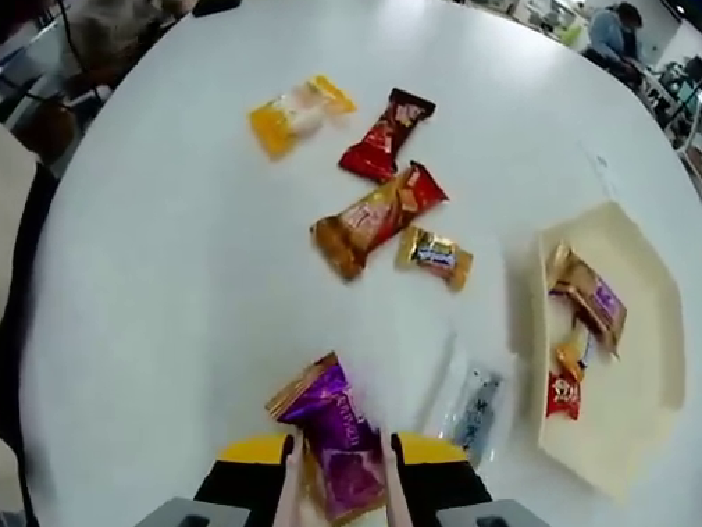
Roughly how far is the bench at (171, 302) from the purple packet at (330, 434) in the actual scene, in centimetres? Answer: 11.5
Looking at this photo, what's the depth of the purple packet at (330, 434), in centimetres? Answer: 10.7
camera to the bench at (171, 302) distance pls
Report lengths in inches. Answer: 5.8
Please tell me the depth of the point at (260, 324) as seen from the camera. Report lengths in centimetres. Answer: 14.6
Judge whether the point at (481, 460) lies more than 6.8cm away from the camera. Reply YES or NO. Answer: YES
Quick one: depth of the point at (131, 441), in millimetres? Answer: 112
